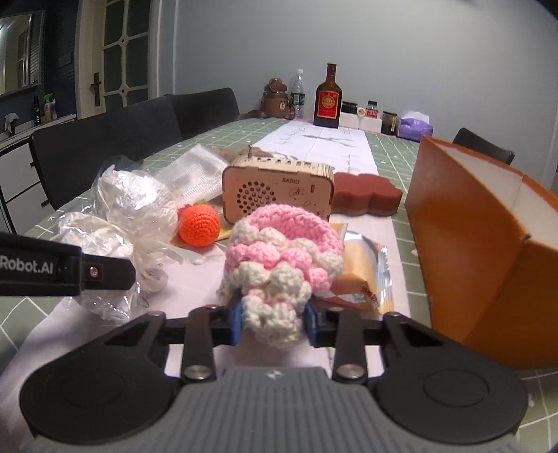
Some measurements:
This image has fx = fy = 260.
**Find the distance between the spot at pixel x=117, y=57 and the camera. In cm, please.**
approximately 117.0 cm

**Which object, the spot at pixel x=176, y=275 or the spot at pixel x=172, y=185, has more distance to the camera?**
the spot at pixel x=172, y=185

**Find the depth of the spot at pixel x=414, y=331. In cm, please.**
approximately 7.2 cm

